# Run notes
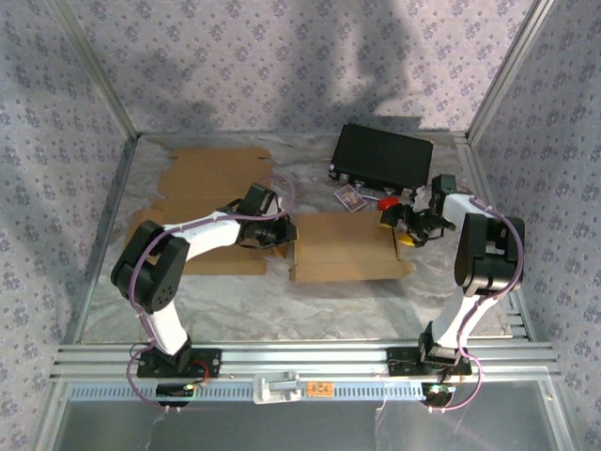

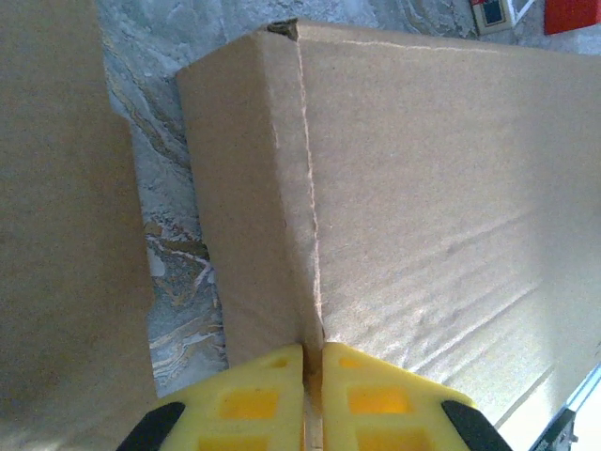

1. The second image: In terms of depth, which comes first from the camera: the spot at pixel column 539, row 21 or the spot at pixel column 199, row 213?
Measured from the camera, the closer of the spot at pixel column 539, row 21 and the spot at pixel column 199, row 213 is the spot at pixel column 199, row 213.
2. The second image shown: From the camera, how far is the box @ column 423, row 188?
The camera is separated from the box @ column 423, row 188 by 11.3 cm.
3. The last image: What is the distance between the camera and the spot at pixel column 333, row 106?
The camera is separated from the spot at pixel column 333, row 106 by 8.8 cm.
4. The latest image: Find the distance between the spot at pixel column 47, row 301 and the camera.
The distance between the lens and the spot at pixel column 47, row 301 is 9.6 cm.
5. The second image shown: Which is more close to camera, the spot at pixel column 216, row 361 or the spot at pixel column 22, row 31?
From the camera's viewpoint, the closer of the spot at pixel column 216, row 361 and the spot at pixel column 22, row 31 is the spot at pixel column 22, row 31.
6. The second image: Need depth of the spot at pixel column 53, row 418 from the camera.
The spot at pixel column 53, row 418 lies at roughly 10.1 cm from the camera.
